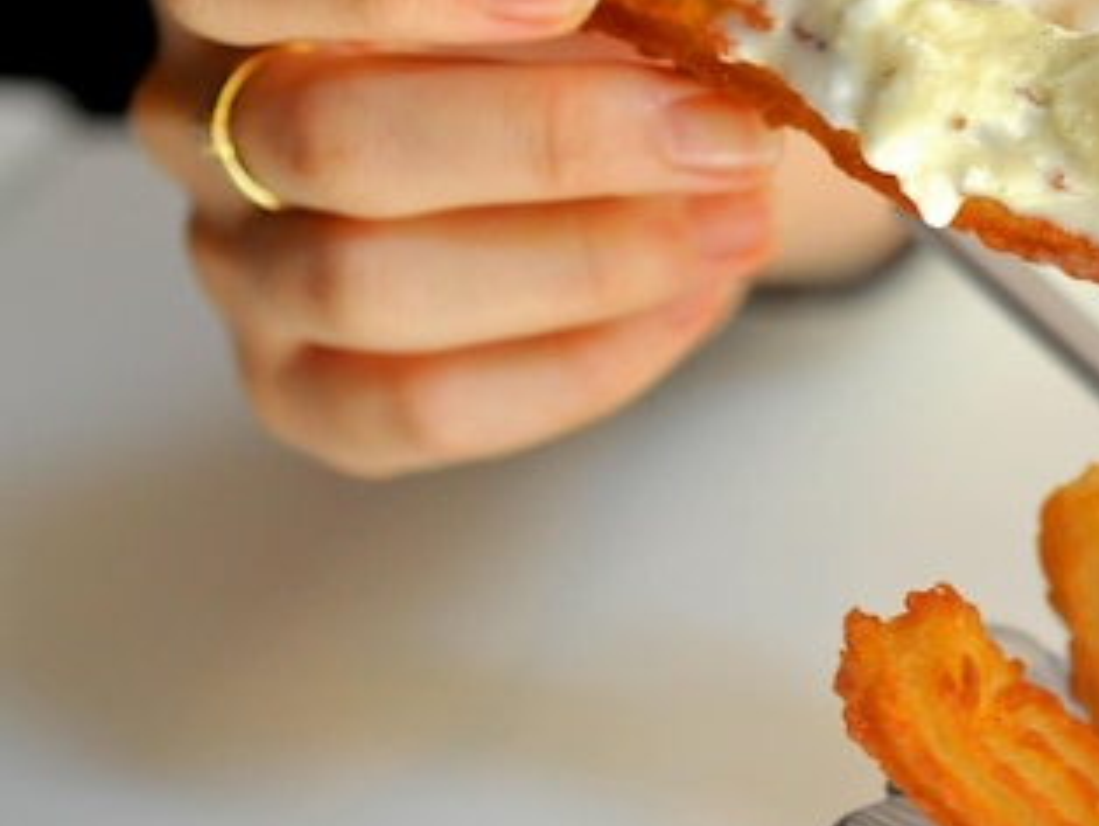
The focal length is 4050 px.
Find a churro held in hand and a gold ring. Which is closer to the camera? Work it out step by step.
Churro held in hand: at (953, 89), depth ~ 43.2 cm
Gold ring: at (225, 131), depth ~ 57.0 cm
Compare the depths: 43.2 < 57.0
Closer to the camera: churro held in hand
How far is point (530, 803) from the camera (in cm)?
55.4
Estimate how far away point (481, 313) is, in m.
0.57
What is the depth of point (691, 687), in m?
0.57
